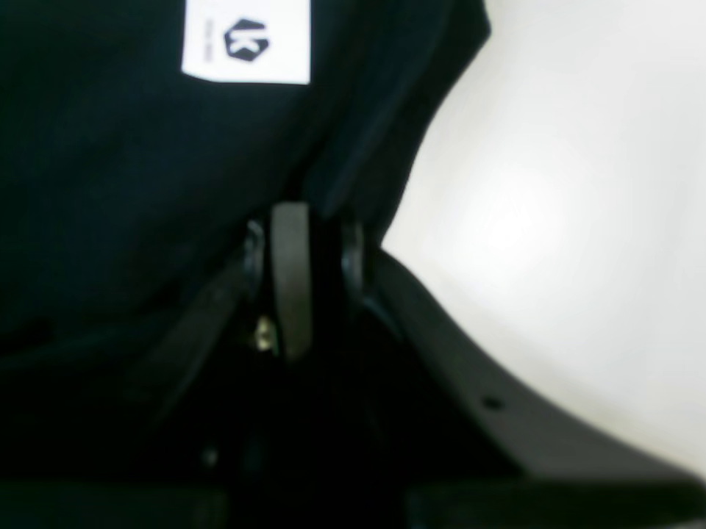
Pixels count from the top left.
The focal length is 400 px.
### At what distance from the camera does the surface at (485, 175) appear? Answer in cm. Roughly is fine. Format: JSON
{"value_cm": 12}

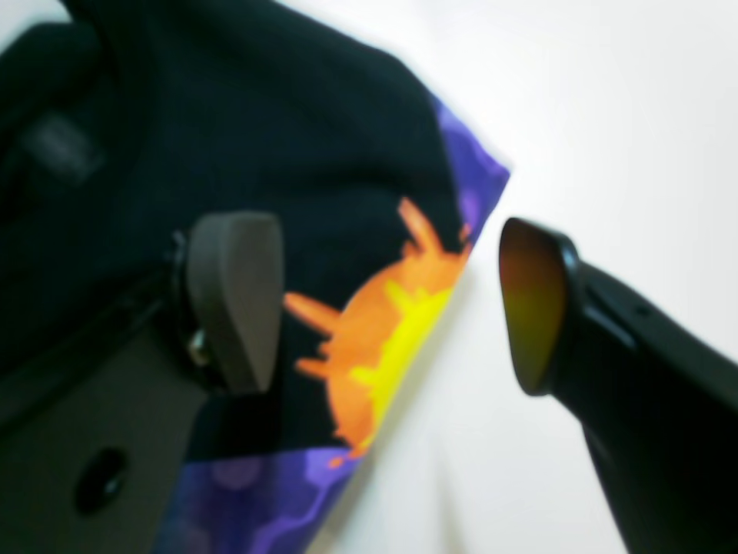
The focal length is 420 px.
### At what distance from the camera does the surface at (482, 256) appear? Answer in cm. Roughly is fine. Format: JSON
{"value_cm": 23}

